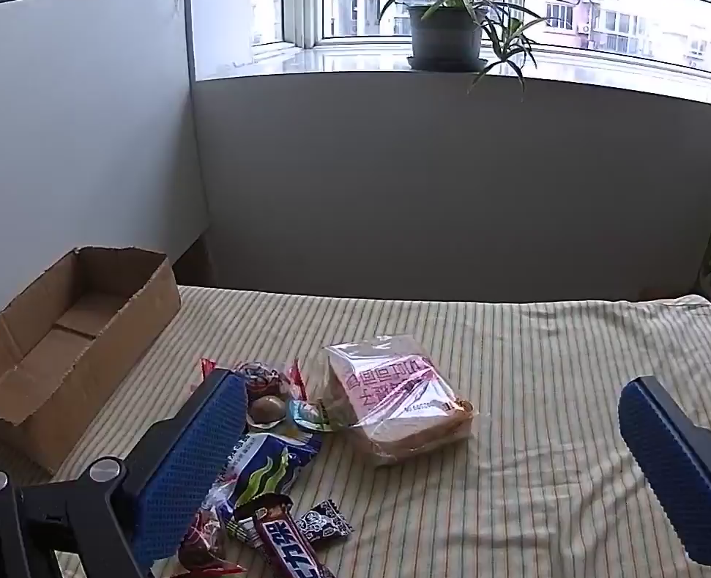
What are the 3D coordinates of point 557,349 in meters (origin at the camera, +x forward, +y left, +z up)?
(0.389, -0.186, -0.059)

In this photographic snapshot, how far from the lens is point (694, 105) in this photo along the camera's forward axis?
0.618 metres

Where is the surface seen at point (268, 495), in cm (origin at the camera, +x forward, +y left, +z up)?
(26.3, 5.9, -13.1)

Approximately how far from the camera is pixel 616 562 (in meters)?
0.210

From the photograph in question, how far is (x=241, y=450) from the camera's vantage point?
30.3 centimetres

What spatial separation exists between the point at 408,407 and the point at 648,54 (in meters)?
1.574

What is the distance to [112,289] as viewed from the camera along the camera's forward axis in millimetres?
500

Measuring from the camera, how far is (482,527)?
0.254 m

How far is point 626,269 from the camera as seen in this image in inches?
32.78

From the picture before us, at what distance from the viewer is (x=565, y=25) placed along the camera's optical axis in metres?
1.187

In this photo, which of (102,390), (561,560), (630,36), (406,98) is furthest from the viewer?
(630,36)

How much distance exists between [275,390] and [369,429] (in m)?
0.095

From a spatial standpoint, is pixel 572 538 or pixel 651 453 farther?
pixel 572 538

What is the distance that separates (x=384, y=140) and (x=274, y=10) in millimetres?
845

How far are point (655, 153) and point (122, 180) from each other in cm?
95.4

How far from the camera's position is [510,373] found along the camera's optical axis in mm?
372

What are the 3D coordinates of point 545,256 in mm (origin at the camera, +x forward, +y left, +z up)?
(853, -383, 64)

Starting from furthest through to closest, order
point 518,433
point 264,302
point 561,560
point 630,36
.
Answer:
point 630,36, point 264,302, point 518,433, point 561,560

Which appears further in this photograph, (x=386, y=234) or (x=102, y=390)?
(x=386, y=234)

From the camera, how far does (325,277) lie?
974 mm

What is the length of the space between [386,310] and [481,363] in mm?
116

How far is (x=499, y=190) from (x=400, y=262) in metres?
0.249

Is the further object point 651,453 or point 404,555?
point 404,555
